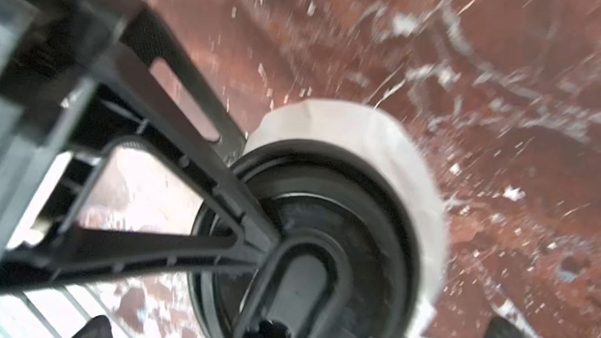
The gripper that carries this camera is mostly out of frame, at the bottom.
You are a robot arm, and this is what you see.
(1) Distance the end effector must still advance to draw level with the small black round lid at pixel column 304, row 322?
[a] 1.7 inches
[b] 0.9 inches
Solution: b
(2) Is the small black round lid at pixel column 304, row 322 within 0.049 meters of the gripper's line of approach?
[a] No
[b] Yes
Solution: b
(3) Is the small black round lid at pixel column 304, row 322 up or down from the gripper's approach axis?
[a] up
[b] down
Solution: b
